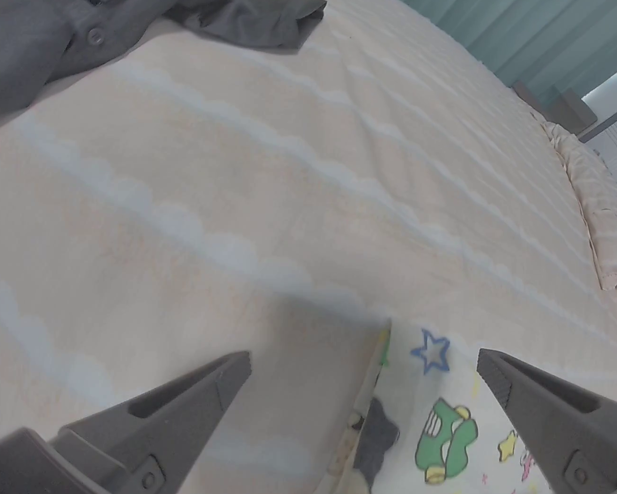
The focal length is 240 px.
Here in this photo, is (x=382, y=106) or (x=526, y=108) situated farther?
(x=526, y=108)

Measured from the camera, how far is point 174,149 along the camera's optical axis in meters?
0.125

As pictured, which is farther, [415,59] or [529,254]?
[415,59]

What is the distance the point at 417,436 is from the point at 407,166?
18.6cm

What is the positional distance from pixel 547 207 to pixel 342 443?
0.468 metres

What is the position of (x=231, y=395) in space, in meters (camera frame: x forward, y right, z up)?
(0.088, -0.032, -0.057)

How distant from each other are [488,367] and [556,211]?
0.465 metres

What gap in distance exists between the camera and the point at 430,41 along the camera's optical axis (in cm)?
43.1

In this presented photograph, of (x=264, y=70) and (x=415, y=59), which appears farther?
(x=415, y=59)

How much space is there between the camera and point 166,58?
5.79 inches

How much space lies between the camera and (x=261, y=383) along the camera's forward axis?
0.099 metres

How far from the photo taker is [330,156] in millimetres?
157

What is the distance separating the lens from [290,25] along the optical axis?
0.558ft

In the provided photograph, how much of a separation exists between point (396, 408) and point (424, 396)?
0.022 metres

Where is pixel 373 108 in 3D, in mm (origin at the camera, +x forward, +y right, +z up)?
(198, 55, 127)

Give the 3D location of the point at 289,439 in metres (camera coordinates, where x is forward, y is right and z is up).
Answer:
(0.093, -0.012, -0.083)

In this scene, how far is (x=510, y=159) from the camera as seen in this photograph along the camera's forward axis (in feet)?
0.961

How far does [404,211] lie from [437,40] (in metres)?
0.684

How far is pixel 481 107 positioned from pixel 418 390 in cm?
48.8

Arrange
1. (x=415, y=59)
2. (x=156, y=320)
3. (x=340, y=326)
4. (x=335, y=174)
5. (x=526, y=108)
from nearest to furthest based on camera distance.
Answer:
(x=156, y=320), (x=340, y=326), (x=335, y=174), (x=415, y=59), (x=526, y=108)

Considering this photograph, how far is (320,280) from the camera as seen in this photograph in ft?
0.406

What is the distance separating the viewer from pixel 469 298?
0.151 meters

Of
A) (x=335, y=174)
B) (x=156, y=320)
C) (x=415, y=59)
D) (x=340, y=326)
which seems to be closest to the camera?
(x=156, y=320)
